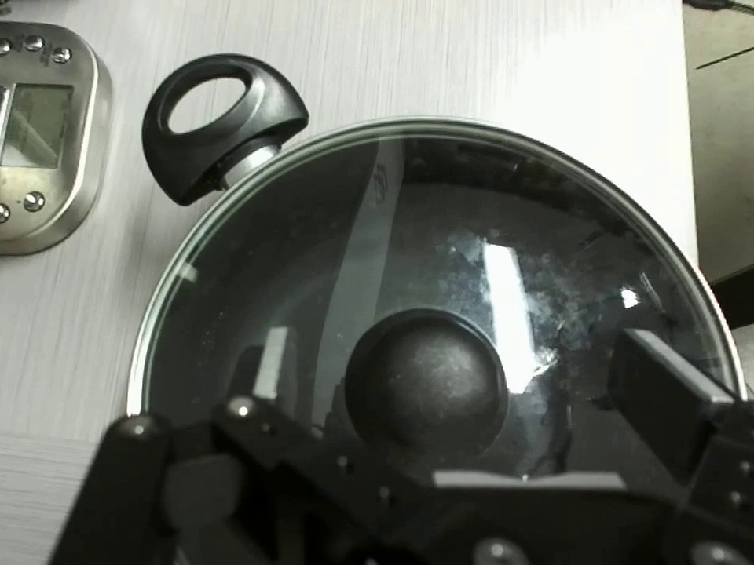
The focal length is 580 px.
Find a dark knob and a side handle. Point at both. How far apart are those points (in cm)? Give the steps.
Dark knob: pixel (425, 384), depth ≈ 21.1 cm
Side handle: pixel (208, 153), depth ≈ 27.9 cm
Gap across the image ≈ 13.8 cm
Depth gap = 27.9 - 21.1 = 6.8 cm
Distance = sqrt(gap across the image^2 + depth gap^2) = sqrt(13.8^2 + 6.8^2) = 15.4 cm
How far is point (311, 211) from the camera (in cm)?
28.9
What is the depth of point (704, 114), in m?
1.370
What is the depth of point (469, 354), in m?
0.215
